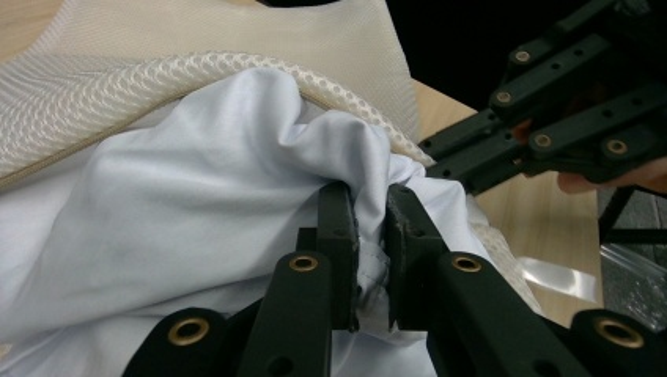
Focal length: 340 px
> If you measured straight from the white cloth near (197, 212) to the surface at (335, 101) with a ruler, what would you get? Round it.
Best guess: 5 centimeters.
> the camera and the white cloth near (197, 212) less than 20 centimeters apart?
yes
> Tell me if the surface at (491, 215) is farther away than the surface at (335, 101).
yes
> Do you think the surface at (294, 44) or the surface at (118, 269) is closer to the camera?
That's the surface at (118, 269).
